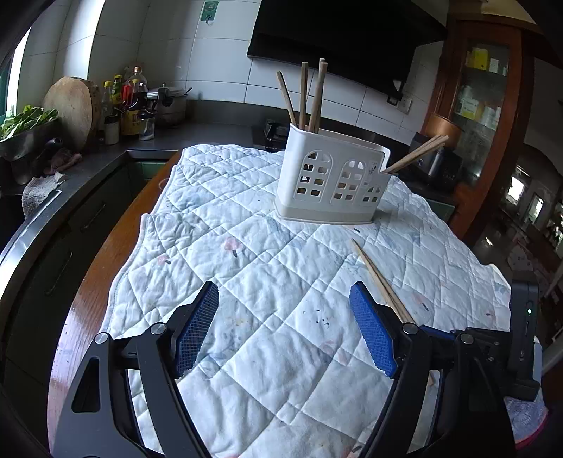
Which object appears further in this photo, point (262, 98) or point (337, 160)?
point (262, 98)

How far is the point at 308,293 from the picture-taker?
0.237m

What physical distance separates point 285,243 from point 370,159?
184 millimetres

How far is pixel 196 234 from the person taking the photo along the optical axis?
0.277m

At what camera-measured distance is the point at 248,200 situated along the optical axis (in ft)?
1.221

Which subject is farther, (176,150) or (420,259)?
(176,150)

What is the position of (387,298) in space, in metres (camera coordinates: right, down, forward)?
(0.133, 0.089, 0.245)

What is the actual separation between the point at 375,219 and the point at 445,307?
23.0 cm

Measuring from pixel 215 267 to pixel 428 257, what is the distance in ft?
1.224

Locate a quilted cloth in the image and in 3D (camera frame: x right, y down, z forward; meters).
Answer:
[246, 247], at (-0.049, 0.025, 0.282)

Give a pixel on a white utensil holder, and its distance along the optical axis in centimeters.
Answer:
[331, 180], 31.7 centimeters

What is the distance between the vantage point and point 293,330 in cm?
19.5

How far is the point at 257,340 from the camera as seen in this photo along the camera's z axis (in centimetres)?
17.9

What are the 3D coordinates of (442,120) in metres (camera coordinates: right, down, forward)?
(0.811, -0.551, 0.787)

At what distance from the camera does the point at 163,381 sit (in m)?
0.045

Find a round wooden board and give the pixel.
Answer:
[70,109]

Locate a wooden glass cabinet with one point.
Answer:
(486, 88)

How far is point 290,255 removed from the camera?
282mm

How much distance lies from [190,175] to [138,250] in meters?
0.224

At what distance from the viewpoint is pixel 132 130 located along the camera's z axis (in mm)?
605

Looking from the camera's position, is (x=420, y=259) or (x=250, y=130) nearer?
(x=420, y=259)
